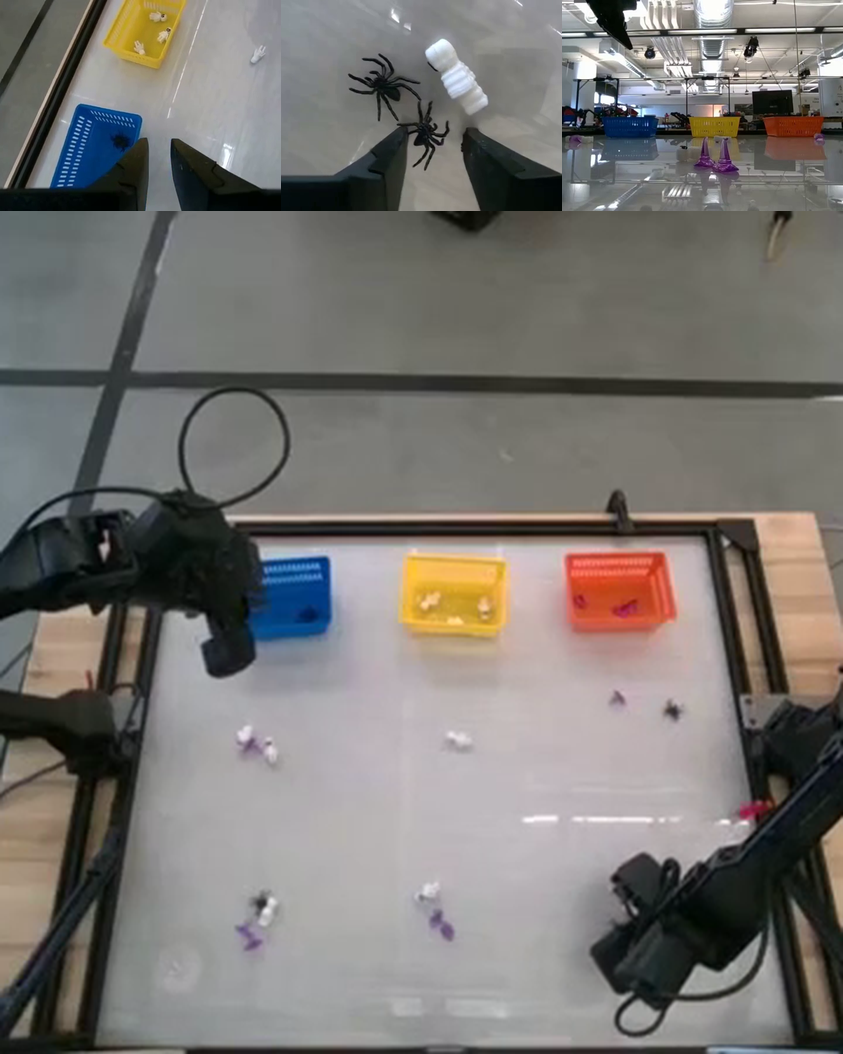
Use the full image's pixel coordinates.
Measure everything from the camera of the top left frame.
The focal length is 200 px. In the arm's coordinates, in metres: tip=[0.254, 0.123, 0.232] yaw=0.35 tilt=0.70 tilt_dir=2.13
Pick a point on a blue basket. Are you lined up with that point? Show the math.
Blue basket: at (88, 147)
Where the gripper would land if it went straight down: (173, 169)
Gap right in the picture ~ -0.149 m
Gap up in the picture ~ 0.038 m
Picture right, in the arm's axes = (cos(yaw), sin(yaw)) = (cos(0.35), sin(0.35)) = (0.939, 0.343)
Picture up, in the arm's axes = (-sin(yaw), cos(yaw)) = (-0.343, 0.939)
Move = gap right * picture right + gap up * picture up = -0.149 * (0.939, 0.343) + 0.038 * (-0.343, 0.939) = (-0.153, -0.015) m
Goal = tip + move = (0.254, 0.123) + (-0.153, -0.015) = (0.101, 0.108) m
Length of the move = sqrt((-0.153)**2 + (-0.015)**2) = 0.154 m
Lined up (within 0.02 m)? 0.154 >= 0.02, so no
